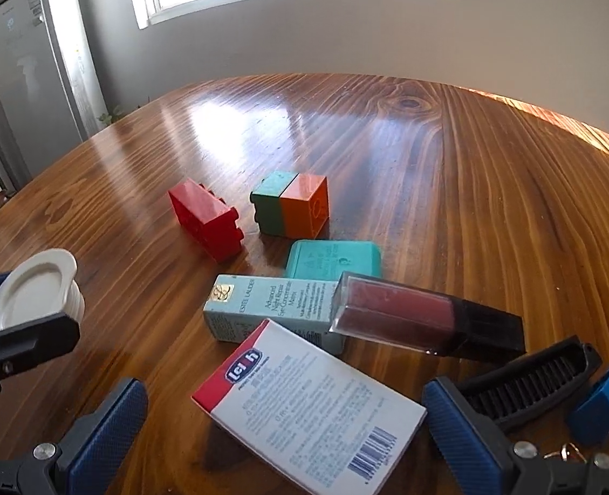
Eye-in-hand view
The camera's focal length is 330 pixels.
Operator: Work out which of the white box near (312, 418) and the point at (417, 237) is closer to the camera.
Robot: The white box near (312, 418)
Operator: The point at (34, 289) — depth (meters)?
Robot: 0.127 m
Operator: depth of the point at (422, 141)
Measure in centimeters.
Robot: 32.4 cm
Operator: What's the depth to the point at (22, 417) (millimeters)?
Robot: 118 mm
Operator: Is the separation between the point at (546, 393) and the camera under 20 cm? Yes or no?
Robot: Yes
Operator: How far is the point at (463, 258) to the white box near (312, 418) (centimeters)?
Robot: 14.0 cm
